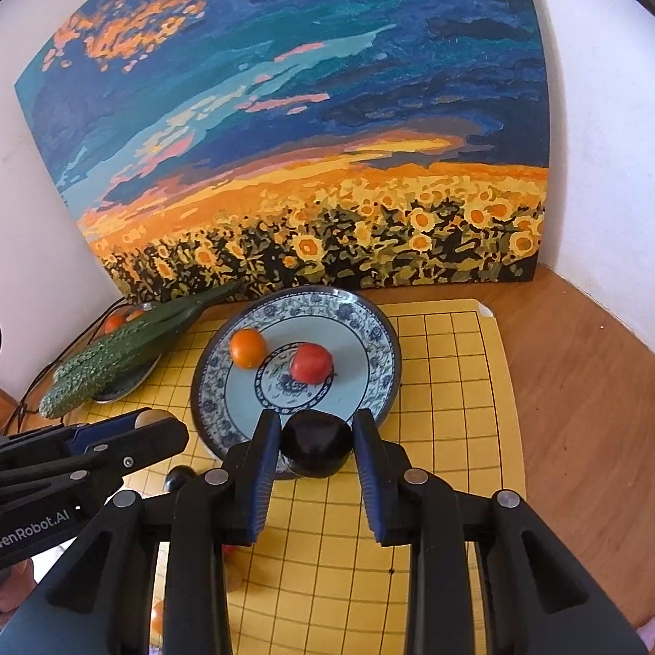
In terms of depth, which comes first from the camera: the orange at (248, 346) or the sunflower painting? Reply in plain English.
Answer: That would be the sunflower painting.
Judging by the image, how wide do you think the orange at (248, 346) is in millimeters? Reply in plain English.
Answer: About 31 mm.
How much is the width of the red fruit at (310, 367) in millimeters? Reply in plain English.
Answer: Approximately 30 mm.
